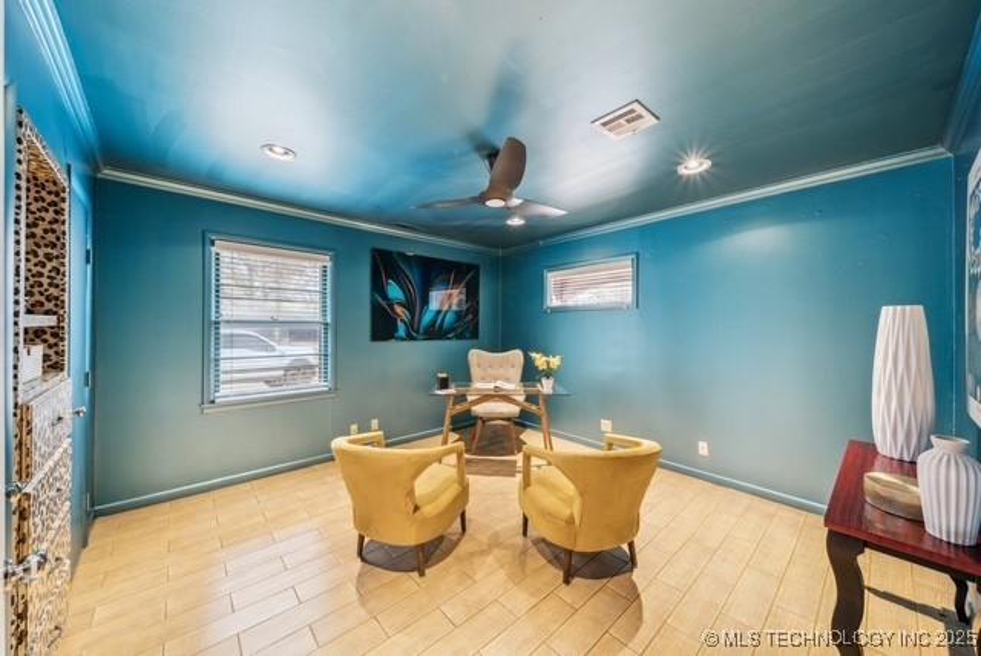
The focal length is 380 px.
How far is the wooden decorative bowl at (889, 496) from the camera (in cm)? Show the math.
Endpoints: (863, 488), (921, 501)
Physical size ≈ 20.6 cm
Apparent size = √((921 − 863)² + (501 − 488)²) = 59 px
Distance from the camera = focal length × physical size ÷ apparent size = 380 × 20.6 ÷ 59 = 132.7 cm
